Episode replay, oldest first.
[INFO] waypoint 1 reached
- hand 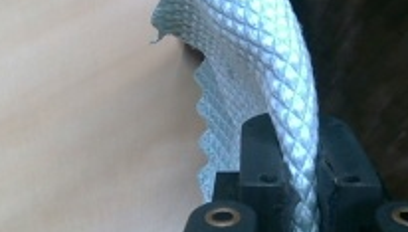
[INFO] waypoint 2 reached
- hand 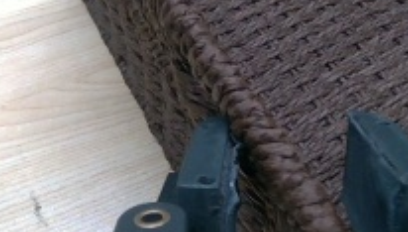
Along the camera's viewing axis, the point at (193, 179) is 76 mm out.
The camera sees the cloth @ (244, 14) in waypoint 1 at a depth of 94 mm.
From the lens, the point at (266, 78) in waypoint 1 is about 94 mm away.
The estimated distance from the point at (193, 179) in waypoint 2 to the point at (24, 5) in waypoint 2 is 245 mm.
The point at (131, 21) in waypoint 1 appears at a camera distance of 240 mm.
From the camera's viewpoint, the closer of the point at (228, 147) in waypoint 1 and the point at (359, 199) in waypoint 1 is the point at (359, 199) in waypoint 1.
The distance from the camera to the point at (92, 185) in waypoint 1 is 192 mm.
